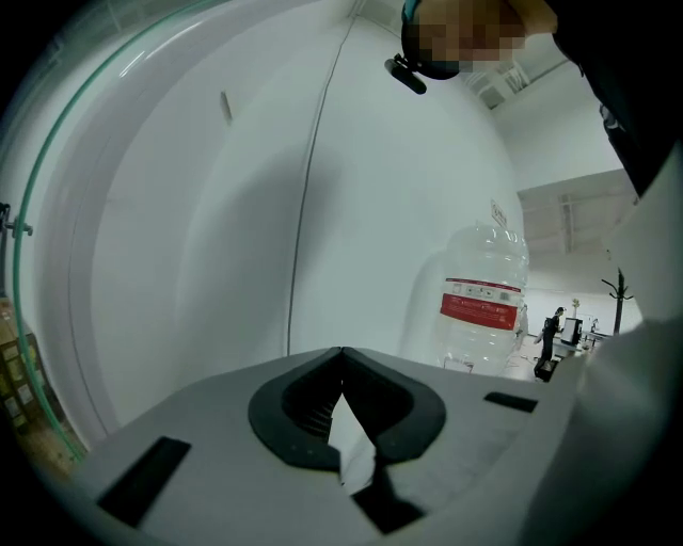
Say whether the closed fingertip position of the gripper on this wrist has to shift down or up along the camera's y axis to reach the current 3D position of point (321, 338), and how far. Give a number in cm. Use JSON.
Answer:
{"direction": "down", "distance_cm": 11.3}

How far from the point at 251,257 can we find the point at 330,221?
0.644ft

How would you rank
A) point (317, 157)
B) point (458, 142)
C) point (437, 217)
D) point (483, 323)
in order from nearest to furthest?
point (483, 323)
point (317, 157)
point (437, 217)
point (458, 142)

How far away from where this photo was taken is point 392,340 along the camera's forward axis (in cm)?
44.3

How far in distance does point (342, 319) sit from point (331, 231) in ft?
0.705

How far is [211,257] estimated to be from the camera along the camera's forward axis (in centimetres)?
28.7

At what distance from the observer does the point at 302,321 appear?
0.355 metres

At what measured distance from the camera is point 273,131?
0.315m

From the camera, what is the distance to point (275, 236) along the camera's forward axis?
33.2 cm

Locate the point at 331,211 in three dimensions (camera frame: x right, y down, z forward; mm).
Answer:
(-26, -141, 373)

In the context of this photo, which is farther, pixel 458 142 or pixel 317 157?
pixel 458 142

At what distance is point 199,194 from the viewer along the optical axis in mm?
269

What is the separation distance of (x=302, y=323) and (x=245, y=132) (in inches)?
19.49

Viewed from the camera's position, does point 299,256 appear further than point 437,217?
No

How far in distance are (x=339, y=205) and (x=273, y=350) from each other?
380mm

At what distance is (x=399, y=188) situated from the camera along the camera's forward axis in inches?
17.19

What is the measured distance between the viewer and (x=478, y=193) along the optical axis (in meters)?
0.594

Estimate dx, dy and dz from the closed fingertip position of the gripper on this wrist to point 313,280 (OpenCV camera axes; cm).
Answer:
(-7.4, -2.8, 25.3)

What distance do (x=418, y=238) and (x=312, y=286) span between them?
1.142ft

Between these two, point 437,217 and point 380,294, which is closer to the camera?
point 380,294

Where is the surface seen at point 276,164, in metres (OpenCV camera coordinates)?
(-0.154, -0.249, 0.325)

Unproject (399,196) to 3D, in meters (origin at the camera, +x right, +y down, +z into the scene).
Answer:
(0.170, -0.217, 0.437)

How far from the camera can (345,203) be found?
38.3 cm

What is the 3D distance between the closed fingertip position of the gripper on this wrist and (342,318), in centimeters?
28.6

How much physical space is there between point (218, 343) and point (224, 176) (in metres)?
0.379

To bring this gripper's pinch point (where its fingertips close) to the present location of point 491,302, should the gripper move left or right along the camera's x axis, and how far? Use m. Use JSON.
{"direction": "right", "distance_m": 0.333}

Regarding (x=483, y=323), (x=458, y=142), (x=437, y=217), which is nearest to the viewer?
(x=483, y=323)
